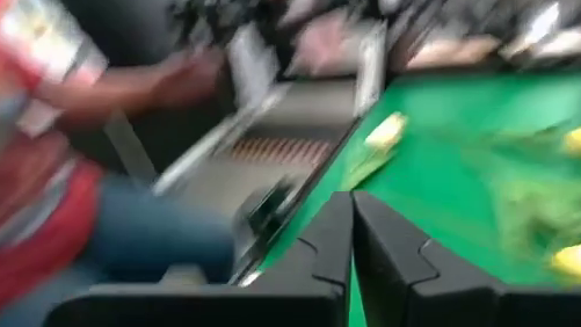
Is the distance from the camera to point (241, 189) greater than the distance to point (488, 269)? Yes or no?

yes

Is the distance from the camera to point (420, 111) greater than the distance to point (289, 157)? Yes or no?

no

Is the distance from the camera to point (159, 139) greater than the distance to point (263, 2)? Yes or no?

yes

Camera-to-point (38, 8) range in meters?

Looks like 1.80 metres.

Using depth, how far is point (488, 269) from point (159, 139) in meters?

It's about 2.30 metres.

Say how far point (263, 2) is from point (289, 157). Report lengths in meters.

roughly 1.22 metres

